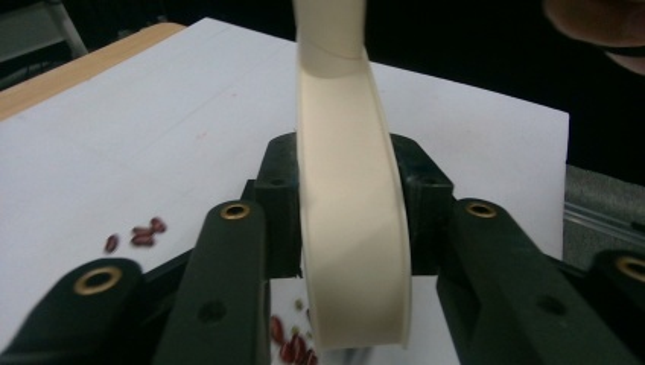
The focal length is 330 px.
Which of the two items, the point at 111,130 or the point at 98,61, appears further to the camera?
the point at 98,61

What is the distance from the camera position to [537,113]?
0.360 meters

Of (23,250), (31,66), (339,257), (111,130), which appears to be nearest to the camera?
(339,257)

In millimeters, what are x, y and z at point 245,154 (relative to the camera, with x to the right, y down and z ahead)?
(-68, -25, 300)

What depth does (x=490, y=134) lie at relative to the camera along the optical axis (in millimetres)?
331

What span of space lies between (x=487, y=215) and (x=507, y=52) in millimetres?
762

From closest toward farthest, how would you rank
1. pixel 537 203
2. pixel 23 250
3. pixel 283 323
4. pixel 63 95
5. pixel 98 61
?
pixel 283 323 < pixel 23 250 < pixel 537 203 < pixel 63 95 < pixel 98 61

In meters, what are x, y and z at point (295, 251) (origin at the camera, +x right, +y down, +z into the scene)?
(-0.006, 0.018, 0.084)

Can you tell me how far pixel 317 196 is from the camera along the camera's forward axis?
0.083 meters

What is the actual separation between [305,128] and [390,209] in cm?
3.3

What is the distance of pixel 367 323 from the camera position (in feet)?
0.270

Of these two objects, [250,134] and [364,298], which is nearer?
[364,298]

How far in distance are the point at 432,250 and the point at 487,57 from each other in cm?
75.9

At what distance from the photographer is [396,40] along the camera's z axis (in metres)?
0.730

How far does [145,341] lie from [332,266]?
1.63 inches

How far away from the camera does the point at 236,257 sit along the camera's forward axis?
0.207ft

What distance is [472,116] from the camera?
35.2cm

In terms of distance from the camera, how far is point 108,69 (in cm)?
39.6

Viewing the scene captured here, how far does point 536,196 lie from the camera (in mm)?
274

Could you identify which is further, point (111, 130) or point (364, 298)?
point (111, 130)

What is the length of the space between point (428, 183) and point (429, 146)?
248 millimetres

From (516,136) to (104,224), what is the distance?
0.378 metres

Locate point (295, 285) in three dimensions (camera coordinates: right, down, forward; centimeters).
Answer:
(-1.6, 6.7, 21.5)
